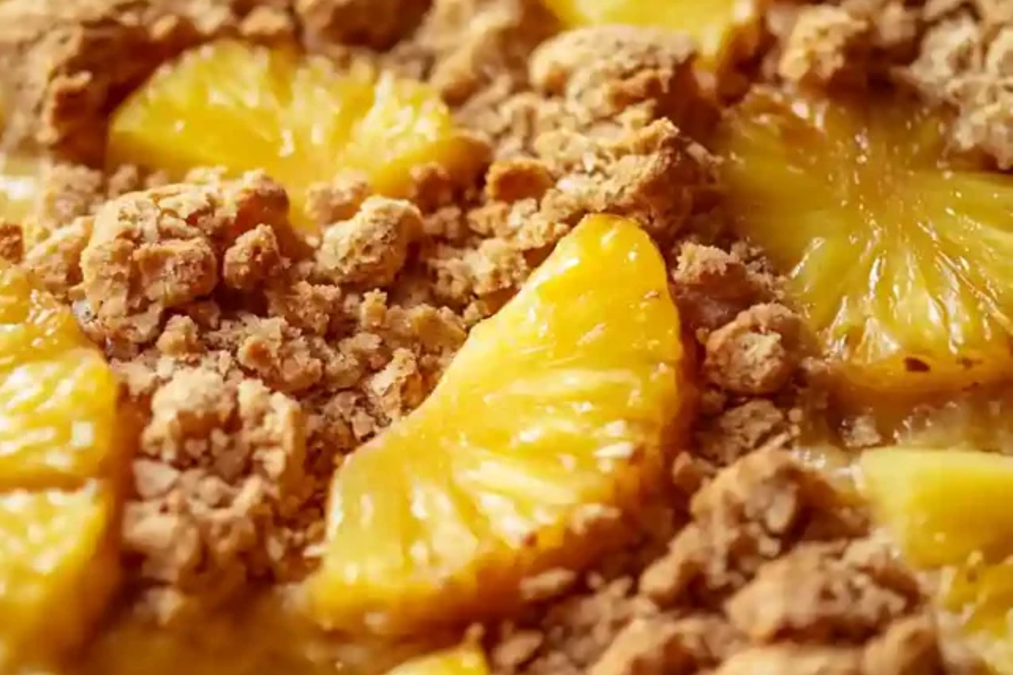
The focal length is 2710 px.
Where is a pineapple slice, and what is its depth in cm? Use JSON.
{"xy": [514, 443], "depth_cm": 33.3}
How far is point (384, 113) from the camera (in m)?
0.379
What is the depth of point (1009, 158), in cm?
36.9
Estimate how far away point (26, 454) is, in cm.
33.3
